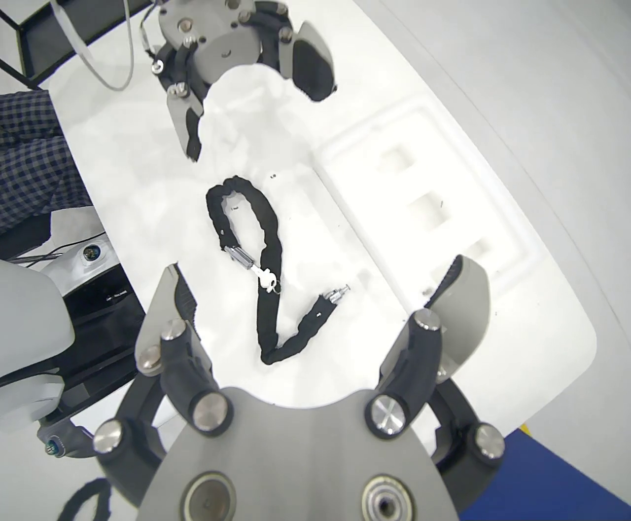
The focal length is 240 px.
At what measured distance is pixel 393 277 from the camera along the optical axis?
1.079 feet

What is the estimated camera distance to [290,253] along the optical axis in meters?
0.37

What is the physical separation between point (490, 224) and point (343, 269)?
0.732ft

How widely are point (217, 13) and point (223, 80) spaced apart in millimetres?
288

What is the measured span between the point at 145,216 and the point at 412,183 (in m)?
0.43

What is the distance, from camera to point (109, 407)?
23.23 inches

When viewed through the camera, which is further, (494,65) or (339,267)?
(494,65)

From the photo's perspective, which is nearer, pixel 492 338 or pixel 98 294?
pixel 492 338

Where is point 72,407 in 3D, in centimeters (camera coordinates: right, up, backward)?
(-65.9, -43.6, -60.6)

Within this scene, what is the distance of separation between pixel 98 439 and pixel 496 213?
0.44 metres

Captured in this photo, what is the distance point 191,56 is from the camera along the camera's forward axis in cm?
16.6

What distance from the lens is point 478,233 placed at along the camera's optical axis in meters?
0.32

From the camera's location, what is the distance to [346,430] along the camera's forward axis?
2.15 inches

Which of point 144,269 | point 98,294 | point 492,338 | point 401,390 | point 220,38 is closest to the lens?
point 401,390

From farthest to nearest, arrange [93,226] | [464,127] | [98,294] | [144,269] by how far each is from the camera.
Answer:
[464,127], [93,226], [98,294], [144,269]

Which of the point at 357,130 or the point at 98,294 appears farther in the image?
the point at 98,294

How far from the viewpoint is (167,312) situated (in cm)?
9.2

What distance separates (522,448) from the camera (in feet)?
1.17

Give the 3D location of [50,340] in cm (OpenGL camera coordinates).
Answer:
(-37.6, -12.9, -31.9)

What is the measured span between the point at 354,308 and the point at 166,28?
1.182 feet

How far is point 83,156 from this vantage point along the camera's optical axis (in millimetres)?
400

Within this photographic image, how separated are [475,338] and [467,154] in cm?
36.3

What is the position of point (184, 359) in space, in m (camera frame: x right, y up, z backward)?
(-0.039, -0.034, -0.074)
